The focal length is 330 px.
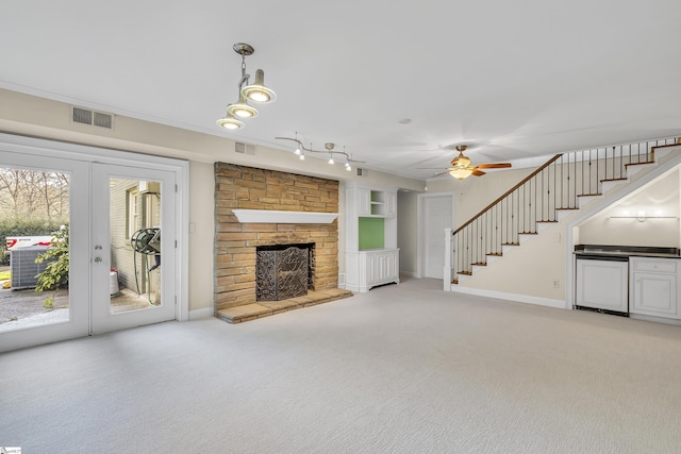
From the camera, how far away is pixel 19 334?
349cm

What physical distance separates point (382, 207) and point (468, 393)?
5156 mm

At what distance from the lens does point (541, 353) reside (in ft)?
11.4

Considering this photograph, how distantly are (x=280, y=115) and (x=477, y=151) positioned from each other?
3.29m

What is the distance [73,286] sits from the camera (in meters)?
3.82

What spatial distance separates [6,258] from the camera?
350 centimetres

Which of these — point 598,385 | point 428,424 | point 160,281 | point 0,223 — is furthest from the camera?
point 160,281

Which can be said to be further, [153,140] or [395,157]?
[395,157]

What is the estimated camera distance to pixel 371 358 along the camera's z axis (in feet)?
10.8

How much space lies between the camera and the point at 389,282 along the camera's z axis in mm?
7383

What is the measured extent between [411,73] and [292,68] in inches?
37.5

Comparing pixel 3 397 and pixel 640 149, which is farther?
pixel 640 149

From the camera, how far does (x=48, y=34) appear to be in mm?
2146

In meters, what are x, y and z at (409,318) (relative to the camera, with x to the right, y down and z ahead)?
(0.98, 1.31, 4.74)

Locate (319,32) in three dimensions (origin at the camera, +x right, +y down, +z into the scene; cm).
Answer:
(-13, -124, 212)

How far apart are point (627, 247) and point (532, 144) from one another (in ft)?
8.58

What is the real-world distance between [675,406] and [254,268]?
4795 mm

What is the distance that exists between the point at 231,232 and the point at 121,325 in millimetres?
1793

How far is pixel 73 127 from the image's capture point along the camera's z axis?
3.28 metres

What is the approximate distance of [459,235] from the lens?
24.9ft

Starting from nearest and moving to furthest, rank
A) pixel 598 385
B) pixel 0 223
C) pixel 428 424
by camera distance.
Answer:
pixel 428 424
pixel 598 385
pixel 0 223

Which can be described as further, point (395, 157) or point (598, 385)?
point (395, 157)

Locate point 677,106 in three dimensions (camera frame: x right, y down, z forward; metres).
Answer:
(3.38, -1.21, 3.34)
